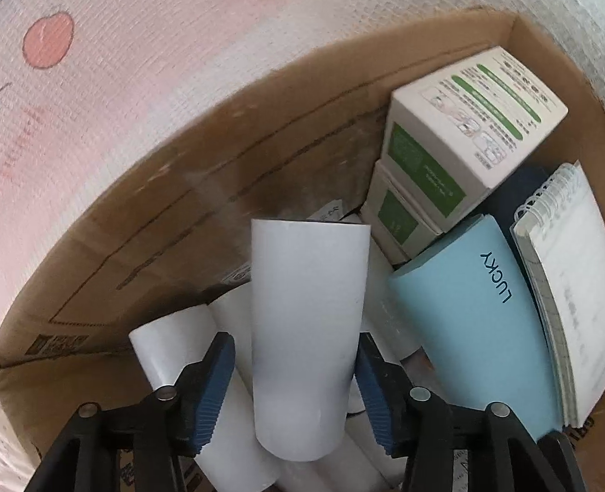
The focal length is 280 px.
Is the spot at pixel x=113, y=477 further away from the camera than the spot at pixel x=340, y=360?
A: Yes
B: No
B: No
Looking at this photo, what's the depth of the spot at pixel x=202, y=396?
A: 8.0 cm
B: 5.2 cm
A: 8.0 cm
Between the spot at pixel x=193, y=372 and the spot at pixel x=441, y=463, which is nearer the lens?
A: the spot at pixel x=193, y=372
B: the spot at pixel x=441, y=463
B: the spot at pixel x=441, y=463
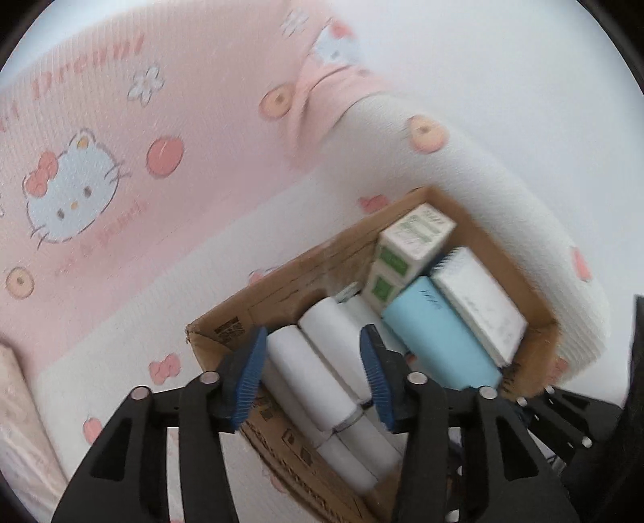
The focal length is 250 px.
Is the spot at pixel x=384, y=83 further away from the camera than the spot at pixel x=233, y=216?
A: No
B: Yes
A: No
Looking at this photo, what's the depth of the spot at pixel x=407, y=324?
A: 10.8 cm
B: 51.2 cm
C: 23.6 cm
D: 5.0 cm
C: 23.6 cm
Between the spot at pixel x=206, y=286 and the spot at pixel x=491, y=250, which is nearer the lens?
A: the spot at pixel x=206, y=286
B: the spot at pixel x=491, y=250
B: the spot at pixel x=491, y=250
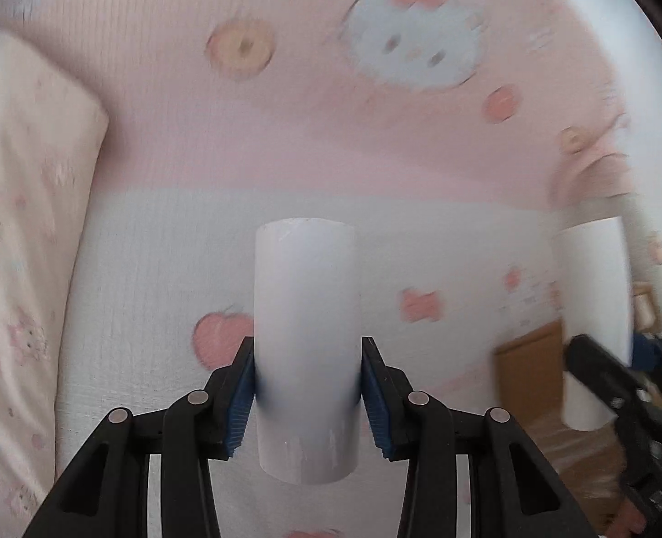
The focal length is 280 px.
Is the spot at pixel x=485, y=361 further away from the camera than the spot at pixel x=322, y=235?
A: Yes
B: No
A: Yes
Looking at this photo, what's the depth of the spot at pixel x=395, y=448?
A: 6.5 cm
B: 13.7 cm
A: 6.5 cm
